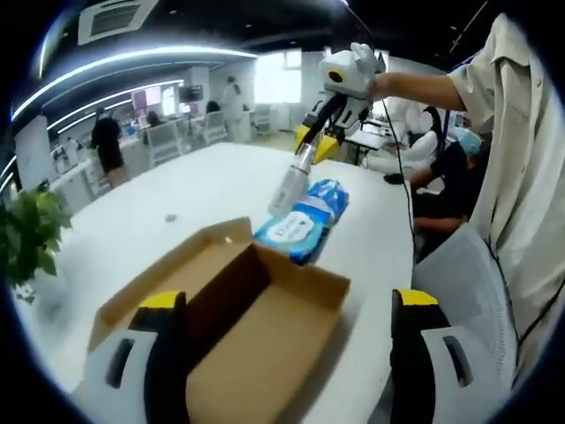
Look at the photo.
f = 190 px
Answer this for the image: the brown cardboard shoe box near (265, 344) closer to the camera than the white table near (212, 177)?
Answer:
Yes.
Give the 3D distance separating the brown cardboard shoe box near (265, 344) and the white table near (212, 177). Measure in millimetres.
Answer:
635 millimetres.
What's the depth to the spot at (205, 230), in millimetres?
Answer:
358 millimetres.
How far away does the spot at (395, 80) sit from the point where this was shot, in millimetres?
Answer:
239 millimetres.
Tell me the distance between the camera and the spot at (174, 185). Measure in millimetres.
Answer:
635 millimetres.
